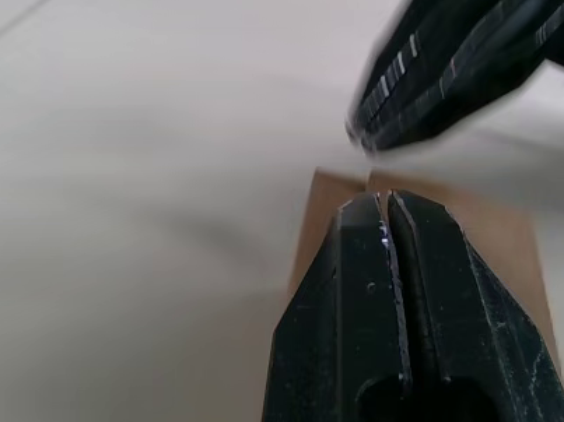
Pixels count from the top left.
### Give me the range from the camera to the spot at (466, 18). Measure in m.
0.104 m

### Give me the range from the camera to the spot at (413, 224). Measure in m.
0.076 m

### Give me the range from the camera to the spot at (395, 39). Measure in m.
0.108 m

